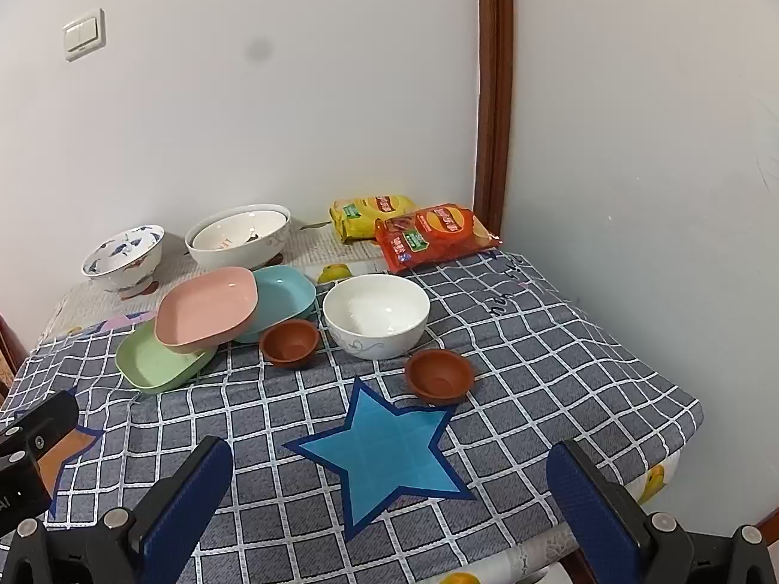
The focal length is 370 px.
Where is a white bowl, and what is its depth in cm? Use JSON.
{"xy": [377, 315], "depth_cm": 46.4}
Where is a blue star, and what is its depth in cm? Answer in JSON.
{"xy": [384, 452], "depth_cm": 33.5}
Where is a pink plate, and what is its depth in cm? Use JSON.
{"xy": [207, 309], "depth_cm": 45.4}
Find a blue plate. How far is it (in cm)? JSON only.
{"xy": [287, 293], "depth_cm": 52.9}
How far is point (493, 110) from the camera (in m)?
0.658
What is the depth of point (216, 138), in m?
0.575
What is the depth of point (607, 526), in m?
0.069
